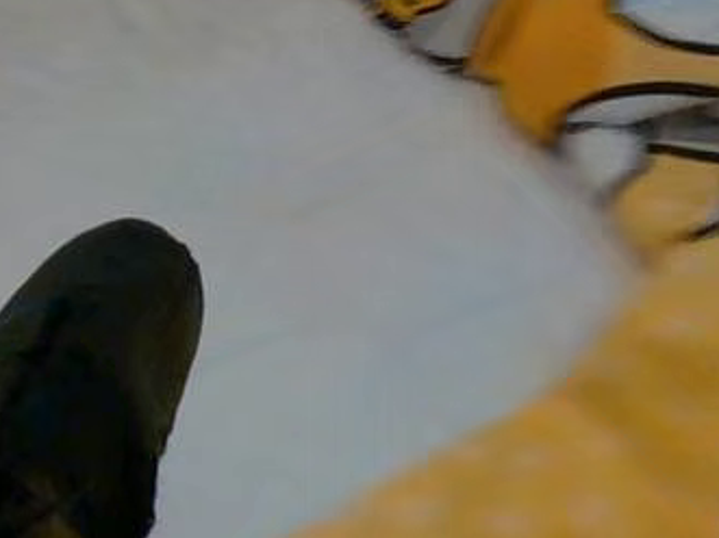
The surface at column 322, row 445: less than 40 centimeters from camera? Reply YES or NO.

YES

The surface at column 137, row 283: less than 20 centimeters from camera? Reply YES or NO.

YES

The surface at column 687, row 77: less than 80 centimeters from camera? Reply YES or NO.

YES

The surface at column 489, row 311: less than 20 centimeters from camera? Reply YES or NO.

NO

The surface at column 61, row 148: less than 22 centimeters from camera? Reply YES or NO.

NO

